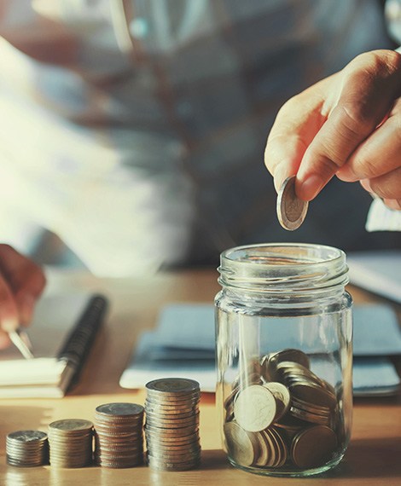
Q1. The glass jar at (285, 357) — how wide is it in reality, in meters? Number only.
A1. 0.063

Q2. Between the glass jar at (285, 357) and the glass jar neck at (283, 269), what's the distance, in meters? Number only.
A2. 0.043

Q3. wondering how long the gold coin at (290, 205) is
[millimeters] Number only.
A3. 27

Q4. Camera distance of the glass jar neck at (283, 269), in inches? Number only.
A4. 24.0

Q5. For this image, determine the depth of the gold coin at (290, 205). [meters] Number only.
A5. 0.664

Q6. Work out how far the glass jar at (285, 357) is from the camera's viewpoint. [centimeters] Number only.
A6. 62.0

